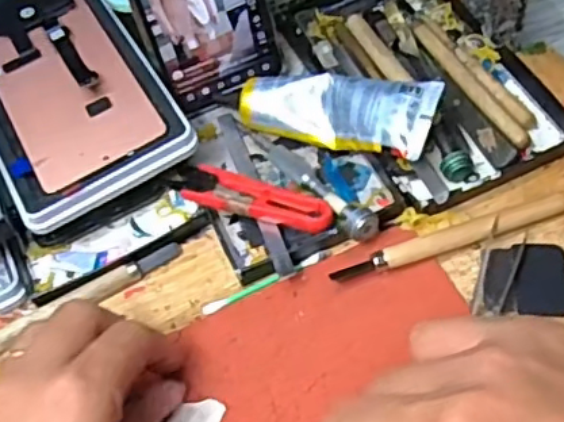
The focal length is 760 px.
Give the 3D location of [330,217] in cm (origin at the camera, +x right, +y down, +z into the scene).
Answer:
(2.5, 0.3, 39.4)

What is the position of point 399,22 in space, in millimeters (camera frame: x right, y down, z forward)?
(74, -118, 468)

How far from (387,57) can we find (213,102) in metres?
0.109

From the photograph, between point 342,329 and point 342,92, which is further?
point 342,92

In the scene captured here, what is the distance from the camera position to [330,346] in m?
0.372

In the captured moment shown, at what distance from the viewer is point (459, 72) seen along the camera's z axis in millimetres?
439

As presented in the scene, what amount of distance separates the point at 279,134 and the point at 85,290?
0.451ft

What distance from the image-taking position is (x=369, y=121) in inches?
15.88

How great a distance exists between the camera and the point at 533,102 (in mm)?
434

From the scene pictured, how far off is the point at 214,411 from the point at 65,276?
0.385ft

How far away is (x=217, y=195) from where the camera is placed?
40.8 centimetres

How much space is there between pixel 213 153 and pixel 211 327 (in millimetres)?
113

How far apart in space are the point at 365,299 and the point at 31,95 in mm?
222

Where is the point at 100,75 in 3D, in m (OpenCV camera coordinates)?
(-0.103, -0.078, 0.428)

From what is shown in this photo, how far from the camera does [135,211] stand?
431 millimetres

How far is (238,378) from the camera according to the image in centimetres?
36.8

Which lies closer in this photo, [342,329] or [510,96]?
[342,329]

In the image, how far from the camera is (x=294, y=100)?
0.430 metres

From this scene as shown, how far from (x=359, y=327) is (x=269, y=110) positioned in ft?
0.444

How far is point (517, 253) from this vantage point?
38.6 centimetres

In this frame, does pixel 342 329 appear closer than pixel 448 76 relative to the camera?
Yes
